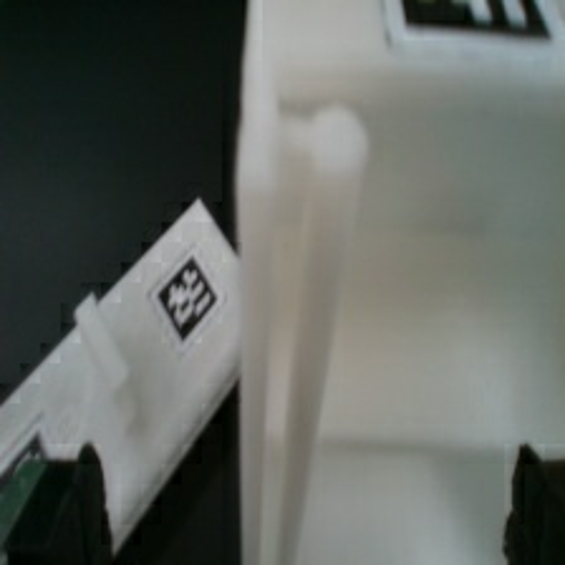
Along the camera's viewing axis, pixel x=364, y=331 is 0.106 meters out.
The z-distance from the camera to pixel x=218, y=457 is 0.169 meters.
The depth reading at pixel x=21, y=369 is 0.177 meters.
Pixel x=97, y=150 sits 0.229 meters from the camera.
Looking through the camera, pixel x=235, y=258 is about 0.192 meters away.
